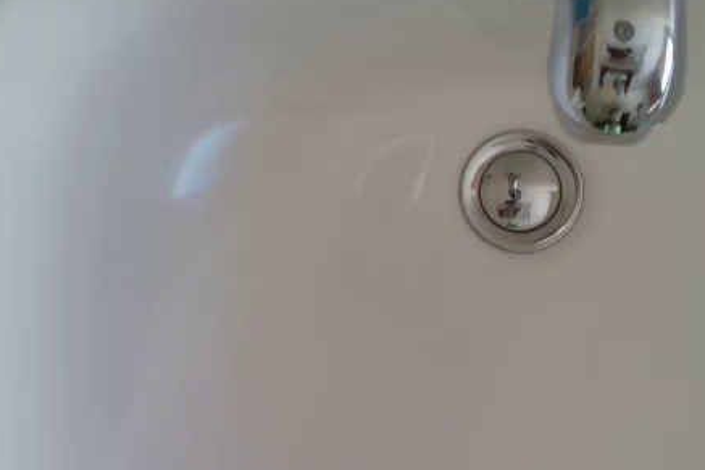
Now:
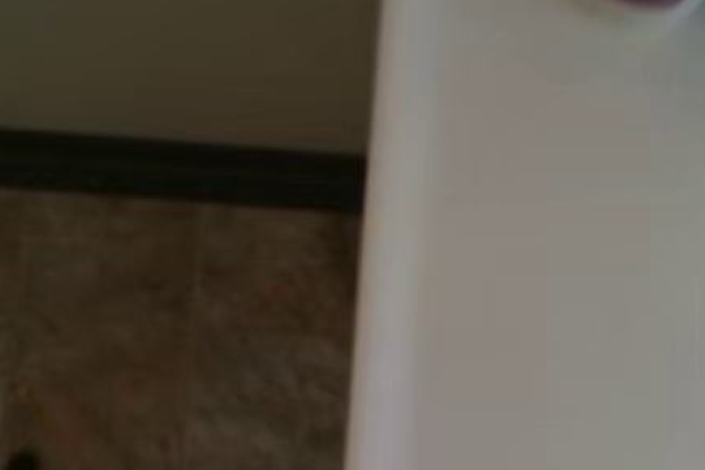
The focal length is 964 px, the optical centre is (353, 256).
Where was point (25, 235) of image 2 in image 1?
out of view
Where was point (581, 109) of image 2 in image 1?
out of view
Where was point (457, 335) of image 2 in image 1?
out of view
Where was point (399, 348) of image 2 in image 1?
out of view
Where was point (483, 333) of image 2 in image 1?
out of view
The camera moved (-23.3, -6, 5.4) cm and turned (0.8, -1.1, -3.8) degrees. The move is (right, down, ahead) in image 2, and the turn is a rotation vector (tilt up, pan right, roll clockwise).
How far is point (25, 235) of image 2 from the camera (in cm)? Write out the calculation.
Same point in image 1: out of view, so can't triangulate
Depth by eye ≈ 108.2 cm
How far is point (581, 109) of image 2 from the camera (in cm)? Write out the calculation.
Same point in image 1: out of view, so can't triangulate
Depth by eye ≈ 25.0 cm
